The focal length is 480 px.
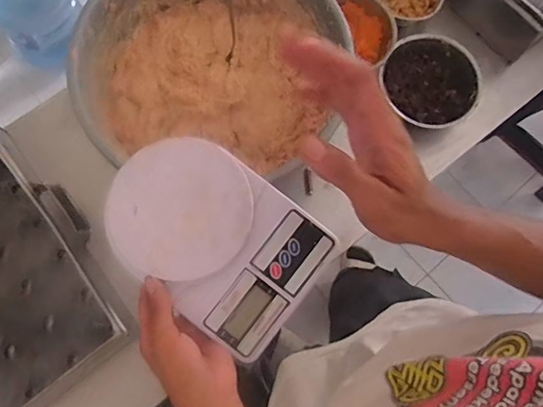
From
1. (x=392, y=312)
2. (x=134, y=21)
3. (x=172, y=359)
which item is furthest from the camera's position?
(x=134, y=21)

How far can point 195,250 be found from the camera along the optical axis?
0.455 meters

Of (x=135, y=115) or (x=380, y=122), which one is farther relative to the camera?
(x=135, y=115)

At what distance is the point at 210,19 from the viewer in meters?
0.760

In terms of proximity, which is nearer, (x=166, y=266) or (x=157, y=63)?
(x=166, y=266)

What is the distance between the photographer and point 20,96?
166.0 cm

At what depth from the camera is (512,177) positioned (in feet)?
5.395

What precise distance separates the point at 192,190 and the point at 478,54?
0.641 meters

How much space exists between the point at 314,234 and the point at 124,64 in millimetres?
433

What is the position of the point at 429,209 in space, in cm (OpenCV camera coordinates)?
(11.2, 0.4, 34.5)

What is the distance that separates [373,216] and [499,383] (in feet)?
0.455

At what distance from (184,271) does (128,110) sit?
0.346 meters

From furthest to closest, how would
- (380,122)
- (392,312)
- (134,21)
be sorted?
(134,21), (392,312), (380,122)

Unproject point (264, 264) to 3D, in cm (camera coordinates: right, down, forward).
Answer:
(-0.7, 5.9, 46.5)

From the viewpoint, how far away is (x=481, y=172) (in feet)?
5.430

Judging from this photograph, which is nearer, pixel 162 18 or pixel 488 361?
pixel 488 361

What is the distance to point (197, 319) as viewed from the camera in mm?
456

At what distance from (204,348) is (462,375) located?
0.224m

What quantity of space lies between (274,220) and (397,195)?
0.569 ft

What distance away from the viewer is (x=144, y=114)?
703 millimetres

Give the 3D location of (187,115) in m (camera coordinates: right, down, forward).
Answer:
(-0.123, -0.129, 0.700)

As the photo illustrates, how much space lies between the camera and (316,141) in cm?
31.1

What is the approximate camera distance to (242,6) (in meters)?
0.764
